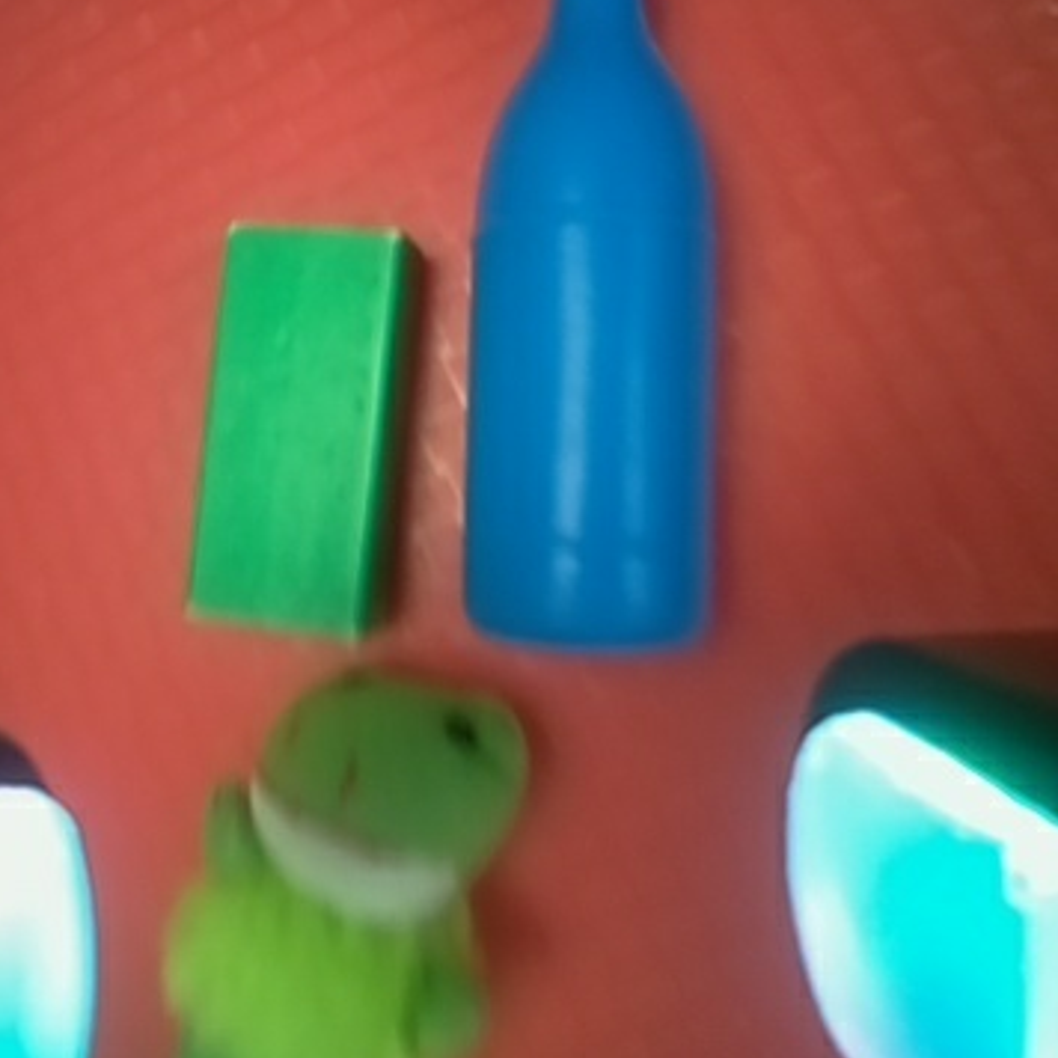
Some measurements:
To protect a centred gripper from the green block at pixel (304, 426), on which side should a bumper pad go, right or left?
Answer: left
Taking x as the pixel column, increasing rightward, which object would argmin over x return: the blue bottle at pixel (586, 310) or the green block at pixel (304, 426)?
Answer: the green block
